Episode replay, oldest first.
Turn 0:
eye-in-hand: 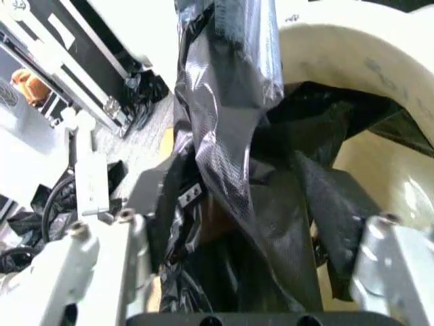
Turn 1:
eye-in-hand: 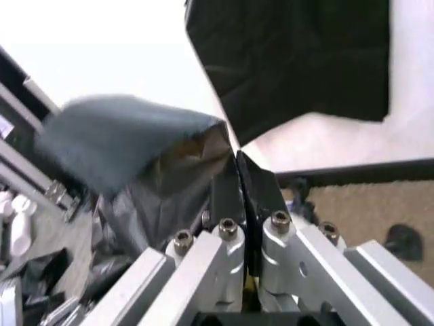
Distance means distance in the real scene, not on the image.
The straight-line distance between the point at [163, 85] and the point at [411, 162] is 596 mm.
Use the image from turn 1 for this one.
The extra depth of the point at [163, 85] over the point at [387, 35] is 253 mm.
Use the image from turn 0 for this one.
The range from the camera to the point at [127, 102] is 1243 mm.
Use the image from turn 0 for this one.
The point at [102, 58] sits 1123 mm from the camera.
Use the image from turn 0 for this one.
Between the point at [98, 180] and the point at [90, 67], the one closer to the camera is the point at [98, 180].
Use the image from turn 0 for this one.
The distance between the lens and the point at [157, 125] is 1160 mm.
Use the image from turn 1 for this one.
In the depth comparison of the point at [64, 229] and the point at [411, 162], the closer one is the point at [411, 162].
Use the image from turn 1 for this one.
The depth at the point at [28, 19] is 557 mm.
